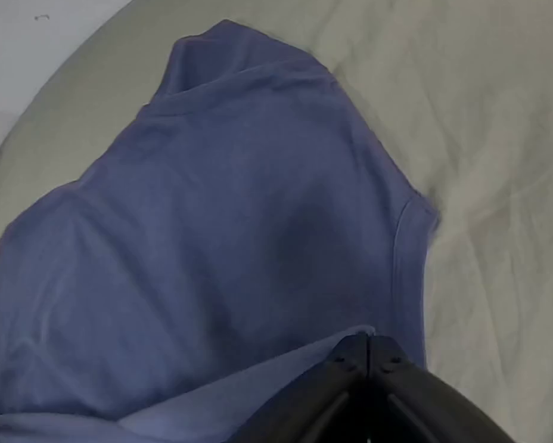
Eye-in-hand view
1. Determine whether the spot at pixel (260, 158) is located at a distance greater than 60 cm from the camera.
no
